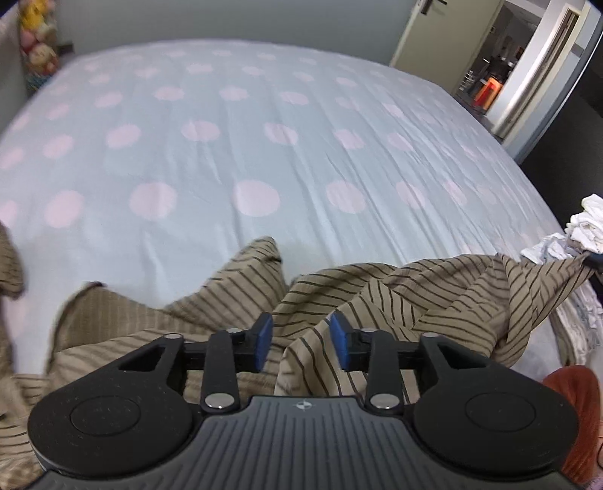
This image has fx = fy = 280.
estimated 3D distance, the spot at column 291, row 317 to the spot at column 408, row 27 = 1.984 m
spatial distance the spot at column 186, row 221 to the spot at column 360, row 149 = 0.347 m
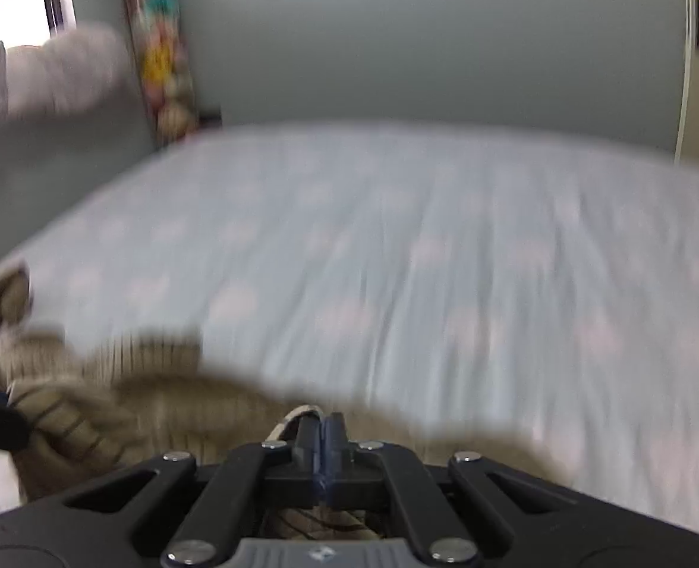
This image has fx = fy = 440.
estimated 3D distance, the spot at column 456, row 165 to the spot at column 695, row 210 = 0.538 m
spatial distance the spot at column 512, row 350 to the spot at column 153, row 275 = 0.506 m
